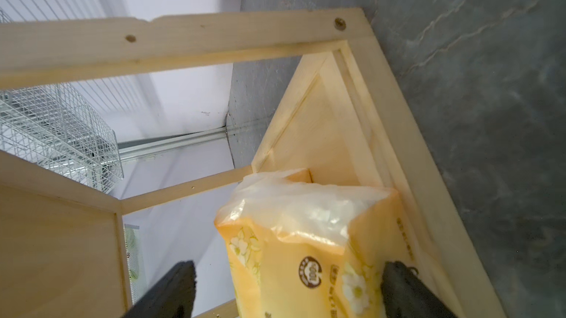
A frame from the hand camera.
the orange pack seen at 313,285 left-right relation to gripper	right
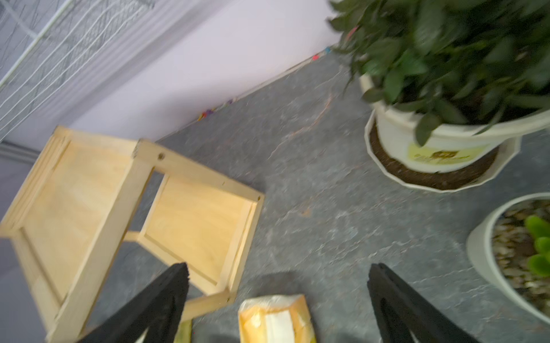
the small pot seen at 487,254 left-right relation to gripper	right
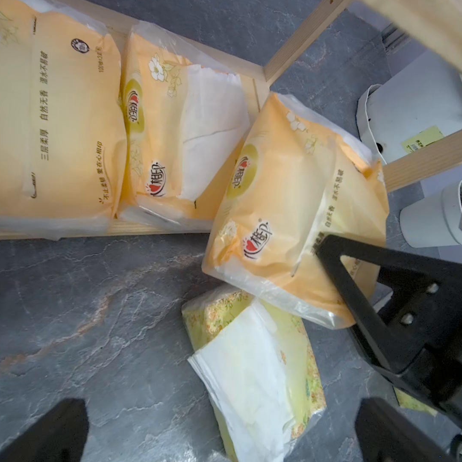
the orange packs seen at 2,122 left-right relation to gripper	left
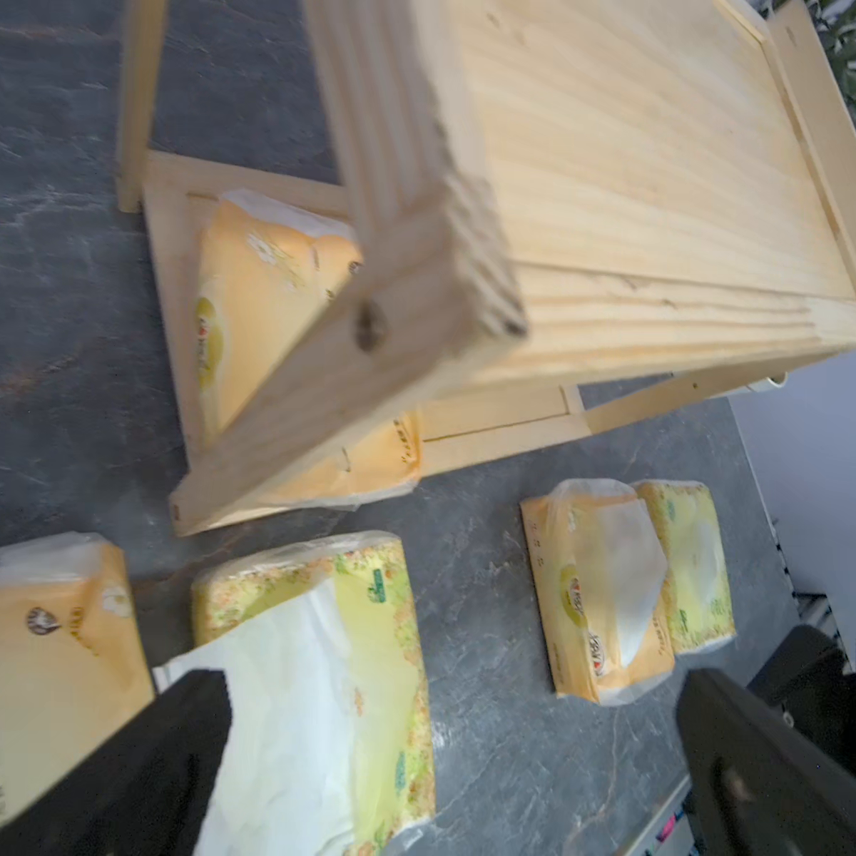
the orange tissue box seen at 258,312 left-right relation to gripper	left
